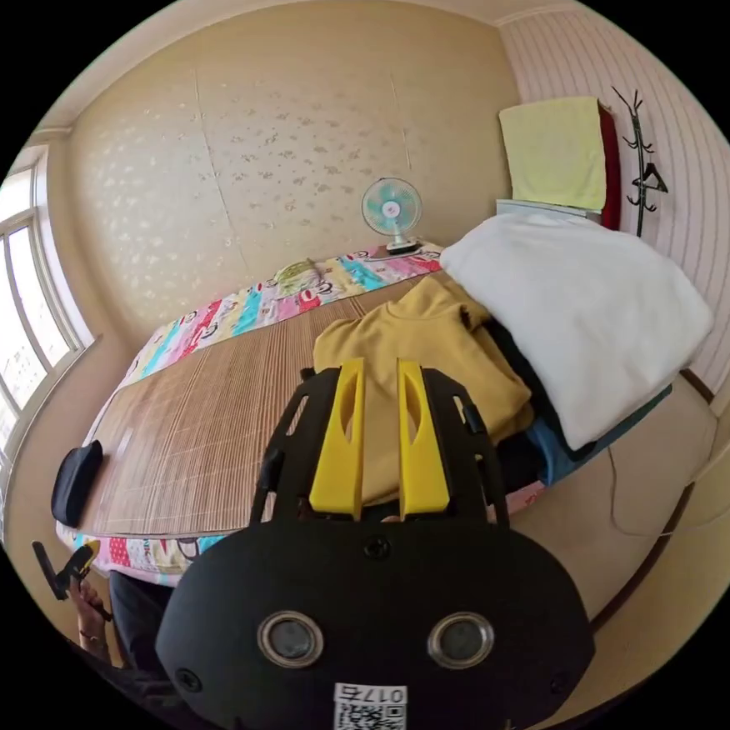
> Of the fan and the surface at column 265, row 260, which one is farther from the camera? Return JSON.
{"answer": "surface at column 265, row 260"}
> In this image, which is closer: the surface at column 341, row 477 or the surface at column 291, row 210? Return JSON.
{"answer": "surface at column 341, row 477"}
> Next, the distance between the surface at column 400, row 282 and the surface at column 440, row 182. Report lengths in m. Return JSON.
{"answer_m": 1.33}
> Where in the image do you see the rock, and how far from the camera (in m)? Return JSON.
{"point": null, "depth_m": null}
